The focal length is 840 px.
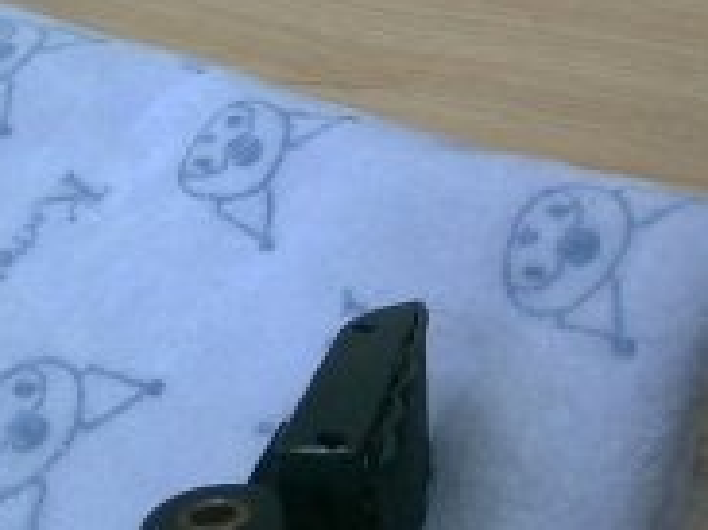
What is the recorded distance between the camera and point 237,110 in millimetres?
144

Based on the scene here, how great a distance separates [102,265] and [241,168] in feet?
0.08

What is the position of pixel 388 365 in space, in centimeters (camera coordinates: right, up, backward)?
(0.3, -0.9, -7.7)

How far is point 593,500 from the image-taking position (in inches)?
3.37

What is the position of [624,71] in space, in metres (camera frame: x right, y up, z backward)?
(0.053, 0.038, -0.159)

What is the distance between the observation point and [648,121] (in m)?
0.15

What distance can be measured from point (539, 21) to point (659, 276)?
0.09 metres

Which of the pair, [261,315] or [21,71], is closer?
[261,315]

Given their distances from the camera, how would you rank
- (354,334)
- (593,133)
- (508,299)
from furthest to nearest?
(593,133) > (508,299) > (354,334)

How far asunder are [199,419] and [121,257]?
32 mm

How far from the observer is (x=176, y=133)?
14.6 cm

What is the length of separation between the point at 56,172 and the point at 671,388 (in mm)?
104

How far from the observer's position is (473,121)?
0.16 metres

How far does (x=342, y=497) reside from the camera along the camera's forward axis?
0.07 metres

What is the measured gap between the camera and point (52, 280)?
0.13 m

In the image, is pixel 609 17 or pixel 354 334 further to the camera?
pixel 609 17

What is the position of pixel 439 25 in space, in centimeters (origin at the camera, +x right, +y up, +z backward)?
(1.9, 5.1, -18.1)

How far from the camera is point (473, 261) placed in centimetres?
11.1

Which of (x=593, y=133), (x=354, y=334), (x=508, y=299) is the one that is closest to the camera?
(x=354, y=334)

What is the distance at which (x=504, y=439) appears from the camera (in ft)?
0.27

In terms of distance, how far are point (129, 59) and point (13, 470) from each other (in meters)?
0.08

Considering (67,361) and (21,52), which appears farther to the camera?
(21,52)
